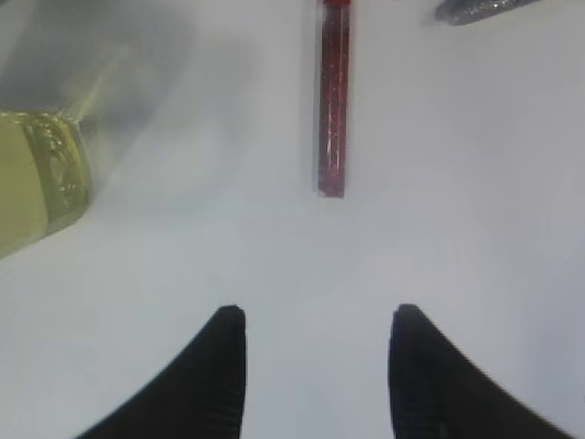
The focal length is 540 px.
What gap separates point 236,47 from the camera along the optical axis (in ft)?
0.921

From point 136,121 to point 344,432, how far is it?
210 millimetres

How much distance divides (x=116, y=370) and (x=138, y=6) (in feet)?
0.644

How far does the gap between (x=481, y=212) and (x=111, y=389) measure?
22.8cm

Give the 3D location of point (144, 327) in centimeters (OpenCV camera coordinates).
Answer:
(-8.1, 5.9, 30.2)

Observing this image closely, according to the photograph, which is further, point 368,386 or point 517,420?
point 368,386

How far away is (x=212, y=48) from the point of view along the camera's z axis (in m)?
0.281

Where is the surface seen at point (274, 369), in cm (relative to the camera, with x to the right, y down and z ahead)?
(-1.0, 8.5, 30.9)

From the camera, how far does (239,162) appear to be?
29.0 cm

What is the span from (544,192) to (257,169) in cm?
16.0

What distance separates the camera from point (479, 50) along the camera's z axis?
28.4 cm

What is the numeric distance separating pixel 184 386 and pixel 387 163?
0.737 ft

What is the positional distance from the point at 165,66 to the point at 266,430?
0.211 metres

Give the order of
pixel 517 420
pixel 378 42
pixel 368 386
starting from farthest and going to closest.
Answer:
1. pixel 368 386
2. pixel 378 42
3. pixel 517 420

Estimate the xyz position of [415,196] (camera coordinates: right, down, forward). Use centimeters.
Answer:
(6.8, -1.3, 29.5)

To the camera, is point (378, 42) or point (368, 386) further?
point (368, 386)

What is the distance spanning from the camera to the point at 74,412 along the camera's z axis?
30.9 cm

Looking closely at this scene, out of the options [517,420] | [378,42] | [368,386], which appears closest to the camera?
[517,420]

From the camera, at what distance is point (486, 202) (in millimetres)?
297

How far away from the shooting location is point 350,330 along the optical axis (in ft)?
1.004

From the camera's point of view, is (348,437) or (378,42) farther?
(348,437)

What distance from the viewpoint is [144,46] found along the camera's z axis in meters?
0.280

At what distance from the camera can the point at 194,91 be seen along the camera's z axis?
0.931ft
